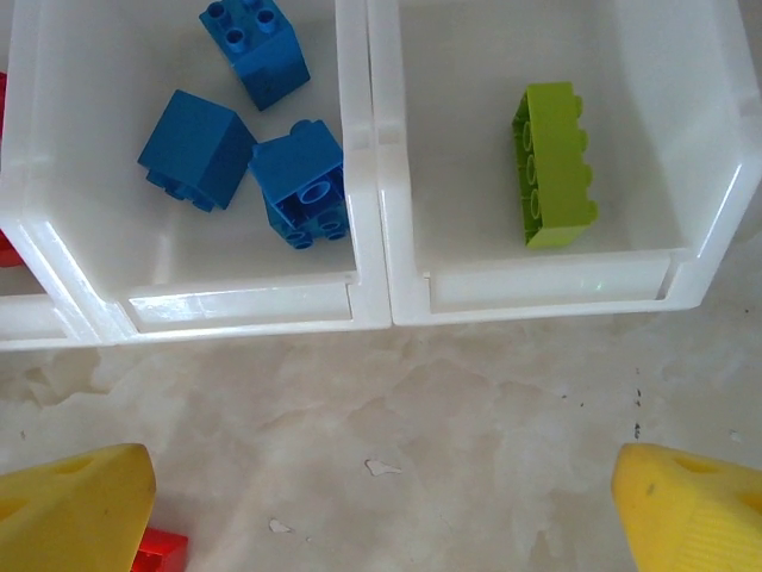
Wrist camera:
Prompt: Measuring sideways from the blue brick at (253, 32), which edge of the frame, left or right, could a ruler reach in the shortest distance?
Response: left

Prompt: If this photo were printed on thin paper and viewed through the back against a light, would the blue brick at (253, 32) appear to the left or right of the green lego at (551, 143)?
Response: right

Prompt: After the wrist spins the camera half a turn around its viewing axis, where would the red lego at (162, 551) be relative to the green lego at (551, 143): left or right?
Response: right

